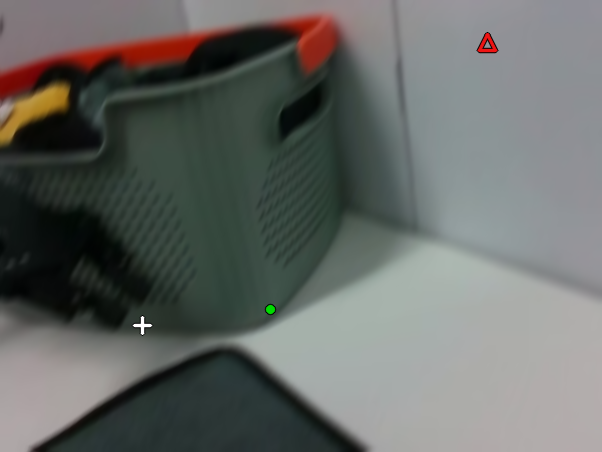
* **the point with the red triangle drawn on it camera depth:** 41.7 cm
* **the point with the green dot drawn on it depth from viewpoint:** 46.0 cm
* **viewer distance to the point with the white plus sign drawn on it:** 47.5 cm
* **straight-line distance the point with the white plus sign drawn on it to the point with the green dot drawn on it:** 10.9 cm
